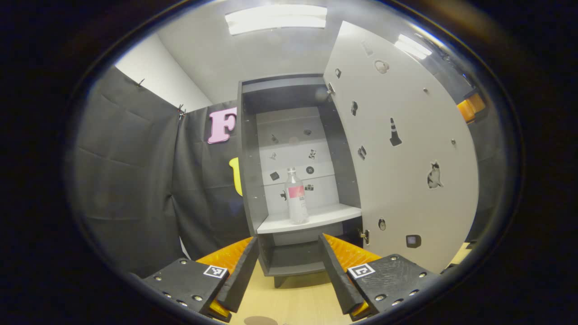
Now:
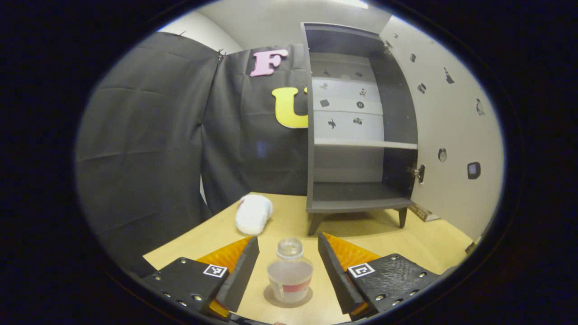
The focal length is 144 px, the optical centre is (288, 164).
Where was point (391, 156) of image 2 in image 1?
hidden
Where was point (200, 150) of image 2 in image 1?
[175, 219]
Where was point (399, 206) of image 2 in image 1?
hidden
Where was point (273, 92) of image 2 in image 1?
[230, 162]
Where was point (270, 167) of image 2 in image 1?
[239, 234]
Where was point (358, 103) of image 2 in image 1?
[308, 168]
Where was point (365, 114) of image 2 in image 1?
[316, 179]
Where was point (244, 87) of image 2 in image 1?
[203, 157]
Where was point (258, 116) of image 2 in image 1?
[220, 189]
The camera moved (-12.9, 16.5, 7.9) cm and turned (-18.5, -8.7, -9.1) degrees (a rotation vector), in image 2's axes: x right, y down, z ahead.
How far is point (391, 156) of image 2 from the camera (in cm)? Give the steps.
Match in image 1: hidden, so can't triangulate
Estimated depth ≈ 51.0 cm
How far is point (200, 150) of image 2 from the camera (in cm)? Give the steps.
Match in image 1: (175, 219)
Lens distortion: too large to triangulate
Estimated depth ≈ 90.0 cm
